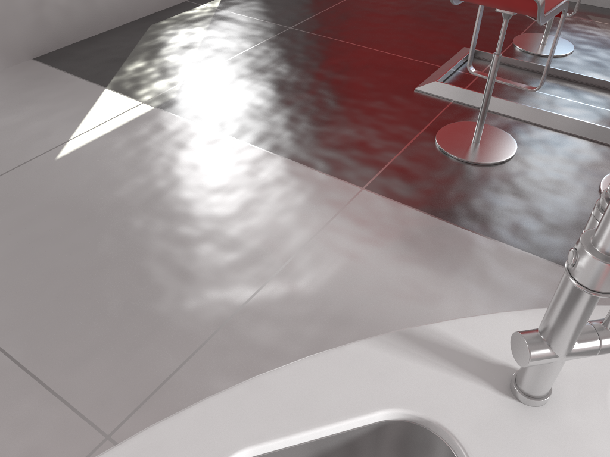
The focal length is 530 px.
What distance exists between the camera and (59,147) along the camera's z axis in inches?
109

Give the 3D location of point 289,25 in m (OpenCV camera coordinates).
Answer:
(-0.12, -1.58, 4.11)

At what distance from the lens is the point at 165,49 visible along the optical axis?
12.3ft

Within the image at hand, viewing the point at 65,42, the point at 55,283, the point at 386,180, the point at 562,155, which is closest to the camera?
the point at 55,283

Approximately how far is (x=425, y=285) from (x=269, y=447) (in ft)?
4.84

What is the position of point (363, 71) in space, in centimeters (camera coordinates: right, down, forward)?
(38, -104, 348)

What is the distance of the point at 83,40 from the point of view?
3871mm

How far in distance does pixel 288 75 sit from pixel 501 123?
4.45 ft

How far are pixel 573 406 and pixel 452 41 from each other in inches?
143

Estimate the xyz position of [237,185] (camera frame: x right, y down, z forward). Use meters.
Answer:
(-0.32, -0.20, 2.51)

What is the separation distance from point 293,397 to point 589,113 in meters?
3.02

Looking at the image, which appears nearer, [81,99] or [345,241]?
[345,241]

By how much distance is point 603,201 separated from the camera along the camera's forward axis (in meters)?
0.48

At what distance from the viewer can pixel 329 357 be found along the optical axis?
28.4 inches

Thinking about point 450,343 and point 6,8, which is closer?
point 450,343

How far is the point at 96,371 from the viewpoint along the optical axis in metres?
1.73

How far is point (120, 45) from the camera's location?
380 cm

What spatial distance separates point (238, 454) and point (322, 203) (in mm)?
1831

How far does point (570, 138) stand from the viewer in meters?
2.84

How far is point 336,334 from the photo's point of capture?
1.85 metres

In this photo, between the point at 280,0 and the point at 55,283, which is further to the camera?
the point at 280,0

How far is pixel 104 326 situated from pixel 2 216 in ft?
2.88

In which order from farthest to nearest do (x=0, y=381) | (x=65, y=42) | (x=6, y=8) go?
(x=65, y=42) → (x=6, y=8) → (x=0, y=381)
